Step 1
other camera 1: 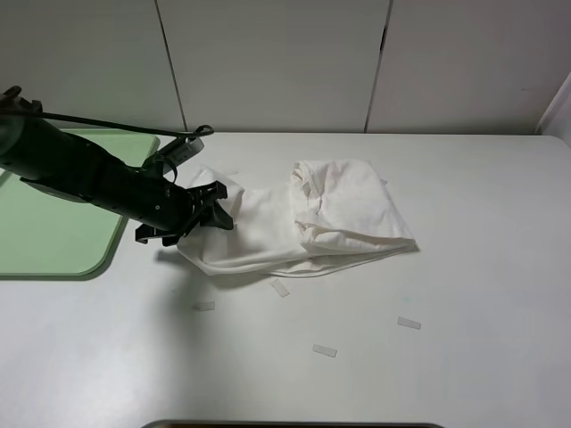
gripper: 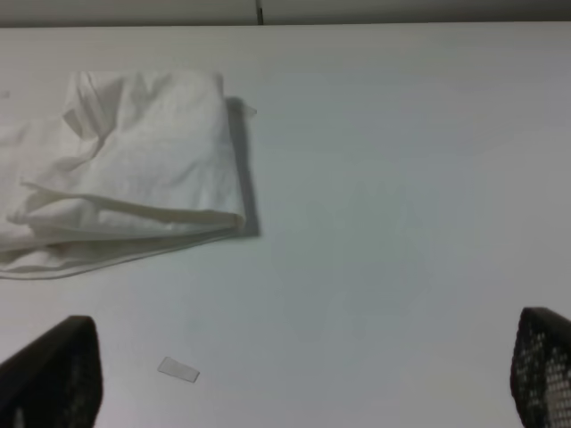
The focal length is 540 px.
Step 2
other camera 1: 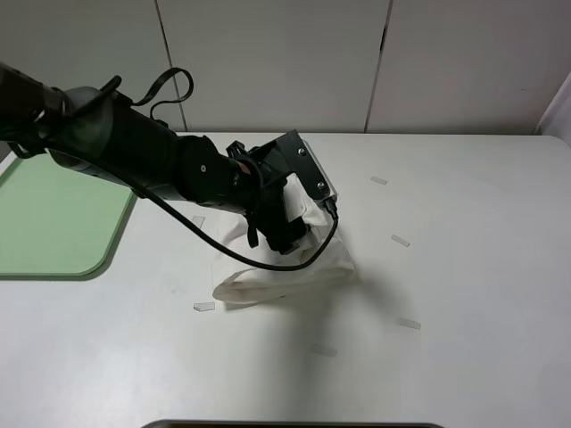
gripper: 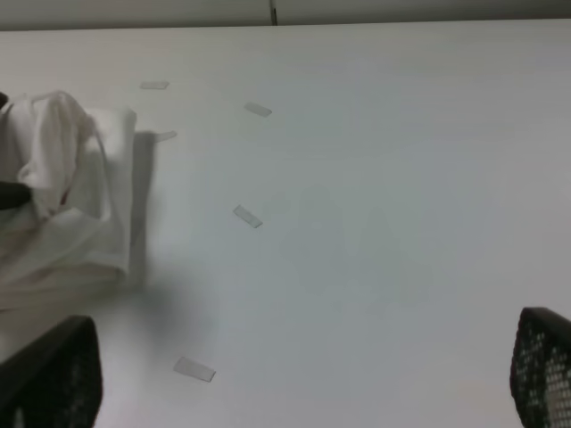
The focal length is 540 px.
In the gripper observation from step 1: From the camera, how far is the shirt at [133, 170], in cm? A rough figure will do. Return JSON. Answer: {"estimate_cm": 46}
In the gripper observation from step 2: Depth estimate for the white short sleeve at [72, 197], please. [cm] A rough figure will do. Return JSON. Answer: {"estimate_cm": 38}
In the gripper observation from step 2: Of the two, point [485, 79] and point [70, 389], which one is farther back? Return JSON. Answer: {"estimate": "point [485, 79]"}
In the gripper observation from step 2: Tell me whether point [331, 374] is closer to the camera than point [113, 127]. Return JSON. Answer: {"estimate": true}
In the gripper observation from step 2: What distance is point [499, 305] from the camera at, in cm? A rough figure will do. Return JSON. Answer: {"estimate_cm": 38}
